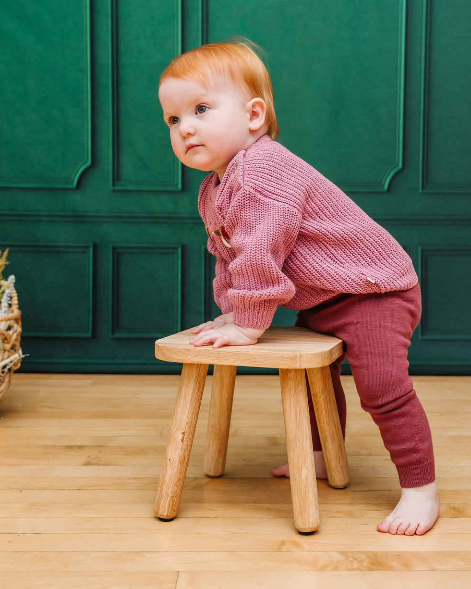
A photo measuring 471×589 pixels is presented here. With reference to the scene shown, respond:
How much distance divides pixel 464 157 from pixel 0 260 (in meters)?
1.74

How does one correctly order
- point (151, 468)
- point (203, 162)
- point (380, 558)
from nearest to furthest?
1. point (380, 558)
2. point (203, 162)
3. point (151, 468)

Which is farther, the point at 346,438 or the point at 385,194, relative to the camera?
the point at 385,194

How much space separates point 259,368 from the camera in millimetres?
2196

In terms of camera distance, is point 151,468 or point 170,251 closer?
point 151,468

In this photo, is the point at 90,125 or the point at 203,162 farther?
the point at 90,125

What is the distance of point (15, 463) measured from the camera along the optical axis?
120 cm

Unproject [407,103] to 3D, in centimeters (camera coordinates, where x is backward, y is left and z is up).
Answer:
(-217, -67, 75)

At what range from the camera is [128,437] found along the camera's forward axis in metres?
1.39

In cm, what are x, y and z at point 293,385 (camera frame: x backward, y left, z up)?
(-88, -9, -14)

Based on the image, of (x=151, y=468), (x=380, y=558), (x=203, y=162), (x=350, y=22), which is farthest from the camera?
(x=350, y=22)

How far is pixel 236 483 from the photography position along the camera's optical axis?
1.11m

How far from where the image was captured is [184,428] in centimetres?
92

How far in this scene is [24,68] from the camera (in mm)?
2155

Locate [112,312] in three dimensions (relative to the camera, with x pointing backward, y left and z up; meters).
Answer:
(-2.20, 0.49, -0.07)

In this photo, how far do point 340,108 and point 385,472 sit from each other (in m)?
1.48

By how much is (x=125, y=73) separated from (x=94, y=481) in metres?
1.62

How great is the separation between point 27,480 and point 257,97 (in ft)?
2.80

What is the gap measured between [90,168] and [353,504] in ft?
5.44

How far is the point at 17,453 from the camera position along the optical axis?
1.27 meters

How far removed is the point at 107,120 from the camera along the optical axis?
2.18m

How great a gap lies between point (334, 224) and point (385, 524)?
505 mm

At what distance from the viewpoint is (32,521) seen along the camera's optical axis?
94 centimetres
